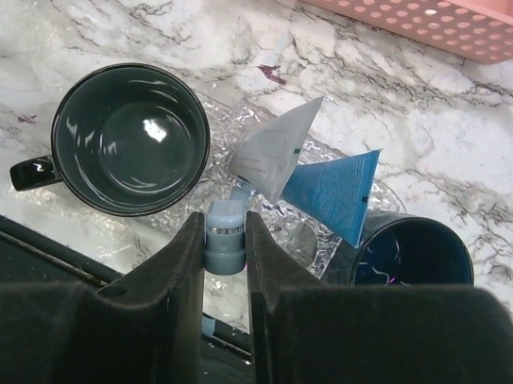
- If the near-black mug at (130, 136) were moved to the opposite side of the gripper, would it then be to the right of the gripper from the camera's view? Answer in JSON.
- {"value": "yes"}
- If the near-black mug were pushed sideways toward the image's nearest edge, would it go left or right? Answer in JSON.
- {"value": "left"}
